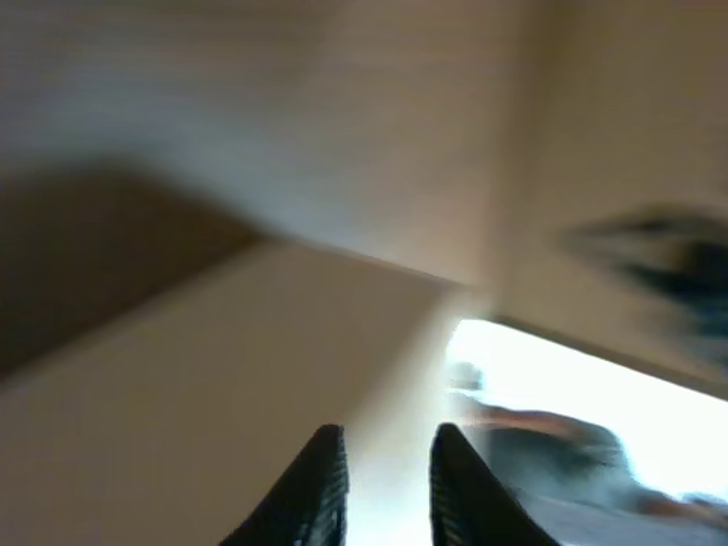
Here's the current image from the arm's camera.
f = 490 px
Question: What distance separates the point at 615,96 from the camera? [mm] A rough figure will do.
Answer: approximately 803 millimetres

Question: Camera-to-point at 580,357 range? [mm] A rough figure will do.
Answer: approximately 929 millimetres

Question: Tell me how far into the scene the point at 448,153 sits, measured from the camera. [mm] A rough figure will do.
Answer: approximately 445 millimetres

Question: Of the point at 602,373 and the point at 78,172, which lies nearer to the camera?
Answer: the point at 78,172

